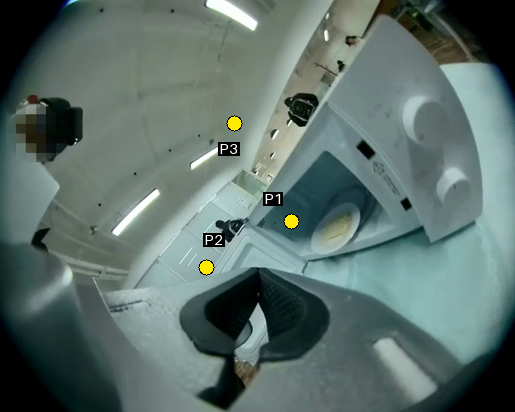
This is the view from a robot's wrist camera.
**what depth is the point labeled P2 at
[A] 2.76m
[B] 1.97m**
[A]

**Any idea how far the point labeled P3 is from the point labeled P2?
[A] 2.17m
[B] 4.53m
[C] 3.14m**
[B]

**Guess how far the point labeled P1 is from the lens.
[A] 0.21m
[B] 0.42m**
[B]

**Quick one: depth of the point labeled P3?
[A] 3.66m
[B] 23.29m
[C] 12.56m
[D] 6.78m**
[A]

